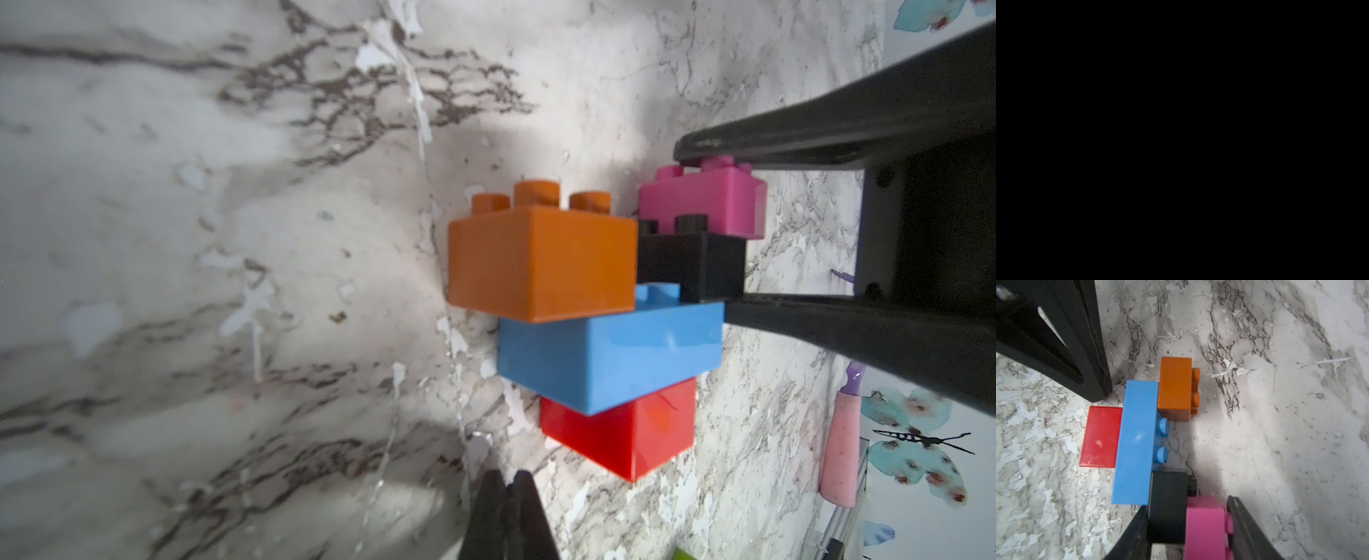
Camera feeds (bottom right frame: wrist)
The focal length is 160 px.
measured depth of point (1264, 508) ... 106 millimetres.
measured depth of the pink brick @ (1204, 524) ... 74 millimetres.
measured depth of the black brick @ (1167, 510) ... 76 millimetres.
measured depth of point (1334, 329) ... 134 millimetres.
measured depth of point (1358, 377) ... 124 millimetres.
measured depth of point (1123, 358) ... 132 millimetres.
